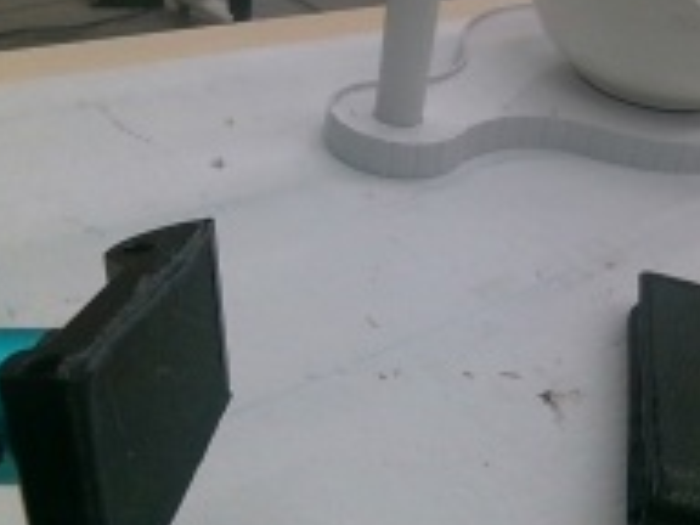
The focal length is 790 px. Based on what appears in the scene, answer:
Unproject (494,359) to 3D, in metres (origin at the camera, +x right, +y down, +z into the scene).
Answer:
(0.044, 0.029, 0.235)

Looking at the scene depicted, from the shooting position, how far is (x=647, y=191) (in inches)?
12.68

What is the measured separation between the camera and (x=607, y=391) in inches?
8.94

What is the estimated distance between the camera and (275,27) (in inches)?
16.62

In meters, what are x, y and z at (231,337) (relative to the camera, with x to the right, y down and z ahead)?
(-0.034, 0.022, 0.234)

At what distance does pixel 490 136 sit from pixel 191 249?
0.832 feet

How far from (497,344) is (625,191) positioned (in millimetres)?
120

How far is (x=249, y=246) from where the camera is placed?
0.880ft

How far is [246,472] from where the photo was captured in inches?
7.73

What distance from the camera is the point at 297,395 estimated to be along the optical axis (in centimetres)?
21.8

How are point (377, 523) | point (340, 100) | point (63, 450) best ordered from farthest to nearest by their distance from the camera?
point (340, 100) → point (377, 523) → point (63, 450)

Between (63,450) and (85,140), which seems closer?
(63,450)

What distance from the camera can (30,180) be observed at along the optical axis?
0.288m

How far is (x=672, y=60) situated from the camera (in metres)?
0.319

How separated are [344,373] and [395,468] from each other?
0.116 feet

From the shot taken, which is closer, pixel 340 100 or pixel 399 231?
pixel 399 231

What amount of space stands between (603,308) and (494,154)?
100 mm

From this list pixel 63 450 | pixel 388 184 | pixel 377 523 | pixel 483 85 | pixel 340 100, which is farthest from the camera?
pixel 483 85

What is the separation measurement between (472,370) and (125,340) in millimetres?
163

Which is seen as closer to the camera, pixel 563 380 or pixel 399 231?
pixel 563 380

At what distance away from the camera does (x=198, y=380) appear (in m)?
0.099

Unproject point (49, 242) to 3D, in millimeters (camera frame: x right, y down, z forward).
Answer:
(-94, -6, 262)

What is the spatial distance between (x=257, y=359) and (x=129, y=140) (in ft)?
0.430
